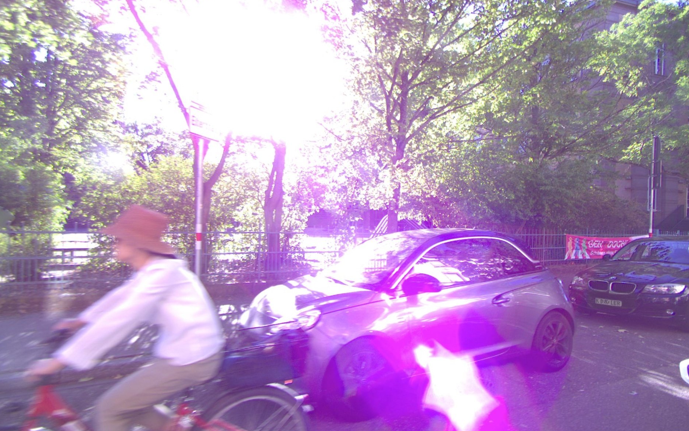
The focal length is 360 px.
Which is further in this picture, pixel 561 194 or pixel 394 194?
pixel 561 194

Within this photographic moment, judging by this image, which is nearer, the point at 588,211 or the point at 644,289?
the point at 644,289

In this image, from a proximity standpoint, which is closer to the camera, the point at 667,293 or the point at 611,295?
the point at 667,293

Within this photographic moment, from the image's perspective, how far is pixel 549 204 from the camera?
1067 cm

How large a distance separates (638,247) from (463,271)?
6.16 metres

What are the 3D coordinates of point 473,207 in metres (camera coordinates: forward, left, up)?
(9.65, -3.46, 0.21)

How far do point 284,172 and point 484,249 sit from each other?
659cm

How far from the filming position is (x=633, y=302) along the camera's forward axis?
18.2ft

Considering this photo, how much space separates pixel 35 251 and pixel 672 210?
1313 inches

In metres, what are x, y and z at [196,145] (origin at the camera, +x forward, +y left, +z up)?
(6.75, 2.74, 1.24)

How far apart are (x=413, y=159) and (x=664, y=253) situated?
540cm

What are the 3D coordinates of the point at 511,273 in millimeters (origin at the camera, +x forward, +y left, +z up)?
(3661, -1703, -565)

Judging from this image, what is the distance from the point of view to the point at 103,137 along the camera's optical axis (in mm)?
18205

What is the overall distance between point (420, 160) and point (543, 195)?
14.5 feet

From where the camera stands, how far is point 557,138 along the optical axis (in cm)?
1118

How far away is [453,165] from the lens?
9138 millimetres

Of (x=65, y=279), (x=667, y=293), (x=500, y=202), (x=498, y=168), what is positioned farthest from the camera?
(x=500, y=202)

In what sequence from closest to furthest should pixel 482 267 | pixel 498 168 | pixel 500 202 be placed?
1. pixel 482 267
2. pixel 498 168
3. pixel 500 202

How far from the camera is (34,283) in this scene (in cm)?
557

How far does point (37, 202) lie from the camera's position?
30.2ft

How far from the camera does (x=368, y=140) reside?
8.42m

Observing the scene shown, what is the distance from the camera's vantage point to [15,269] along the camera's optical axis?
5.98 meters

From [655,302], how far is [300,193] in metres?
7.51
